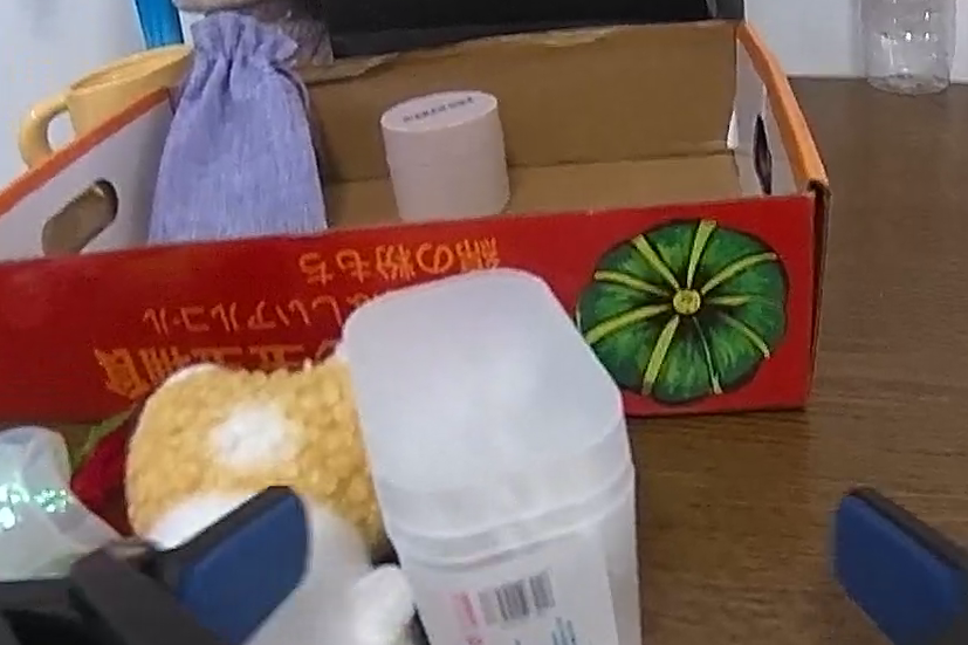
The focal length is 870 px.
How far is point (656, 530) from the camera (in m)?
0.222
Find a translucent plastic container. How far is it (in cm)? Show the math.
Location: (494, 431)
Endpoints: (390, 538), (633, 479)
Size in pixels = √((633 - 390)² + (538 - 479)²) = 250 px
Real size ≈ 4.0 cm
Depth = focal length · real size / size in pixels = 870 · 4.0 / 250 = 13.9 cm
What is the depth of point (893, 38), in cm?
50.6
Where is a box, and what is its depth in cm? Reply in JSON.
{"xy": [695, 252], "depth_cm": 23.1}
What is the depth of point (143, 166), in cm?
43.0
